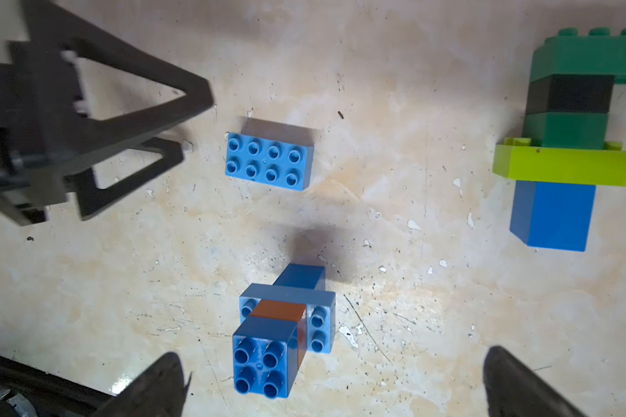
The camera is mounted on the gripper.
Query: Relative to the gripper's current aim, how far over and up or down is the blue square lego brick at (x=262, y=160)? Answer in cm. Tell me briefly.
Result: 5.4 cm left and 0.6 cm up in the tool frame.
Query: Need depth of the blue square lego brick at (x=262, y=160) from the camera. Answer in cm. Tell me briefly.
Result: Close to 22.9 cm.
